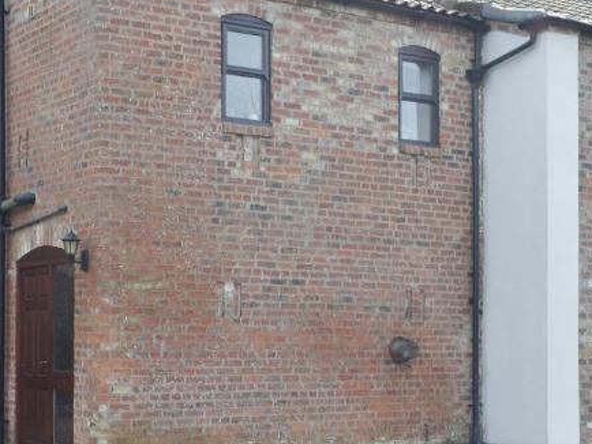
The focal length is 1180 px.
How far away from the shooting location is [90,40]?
503 inches

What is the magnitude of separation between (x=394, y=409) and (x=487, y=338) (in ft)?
5.54

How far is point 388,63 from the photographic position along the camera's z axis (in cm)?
1474

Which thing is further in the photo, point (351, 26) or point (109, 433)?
point (351, 26)

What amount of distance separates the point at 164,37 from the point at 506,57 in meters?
4.62

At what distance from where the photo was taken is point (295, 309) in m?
13.6

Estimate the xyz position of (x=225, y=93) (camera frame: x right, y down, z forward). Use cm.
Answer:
(-80, -146, 1357)

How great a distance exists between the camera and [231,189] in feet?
43.6

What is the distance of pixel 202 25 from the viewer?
13.3 metres

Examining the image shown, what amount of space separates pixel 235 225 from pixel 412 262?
2.59 meters

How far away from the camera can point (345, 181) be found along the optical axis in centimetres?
1419

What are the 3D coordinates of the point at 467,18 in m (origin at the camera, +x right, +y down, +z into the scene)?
(2.17, -2.58, 15.40)

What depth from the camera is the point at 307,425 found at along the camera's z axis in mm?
13544

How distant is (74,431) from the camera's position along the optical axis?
12.6 metres

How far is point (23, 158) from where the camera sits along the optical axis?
14306 mm

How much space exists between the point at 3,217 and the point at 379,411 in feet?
17.2

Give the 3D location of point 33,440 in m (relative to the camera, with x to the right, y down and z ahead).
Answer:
(-3.13, 2.60, 13.79)

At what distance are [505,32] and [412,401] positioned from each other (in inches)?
191

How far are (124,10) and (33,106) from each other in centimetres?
203

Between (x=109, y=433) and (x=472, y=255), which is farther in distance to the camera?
(x=472, y=255)
